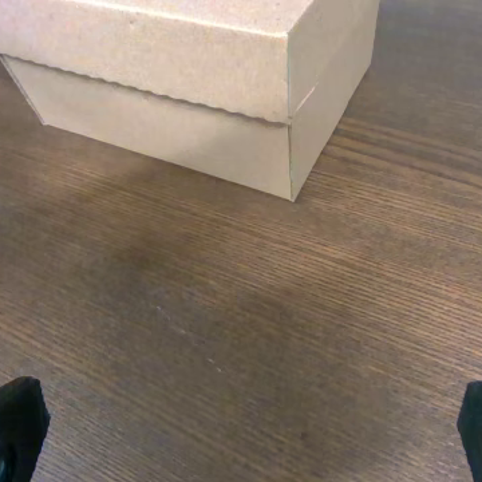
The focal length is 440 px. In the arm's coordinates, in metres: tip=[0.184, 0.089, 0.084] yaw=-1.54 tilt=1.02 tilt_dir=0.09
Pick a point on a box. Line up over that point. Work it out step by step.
Box: pixel (206, 82)
Going straight down, the gripper lands at: (277, 458)
Gap right in the image: about -0.025 m
Gap up in the image: about 0.143 m
Image right, in the arm's axes = (cos(yaw), sin(yaw)) = (cos(-1.54), sin(-1.54)) = (0.031, -1.000)
Image up, in the arm's axes = (-sin(yaw), cos(yaw)) = (1.000, 0.031)
Move = gap right * image right + gap up * image up = -0.025 * (0.031, -1.000) + 0.143 * (1.000, 0.031) = (0.142, 0.029) m
Goal = tip + move = (0.184, 0.089) + (0.142, 0.029) = (0.326, 0.118) m
Length of the move = sqrt(0.142^2 + 0.029^2) = 0.145 m
Lined up before moving (within 0.02 m)? 0.145 >= 0.02, so no
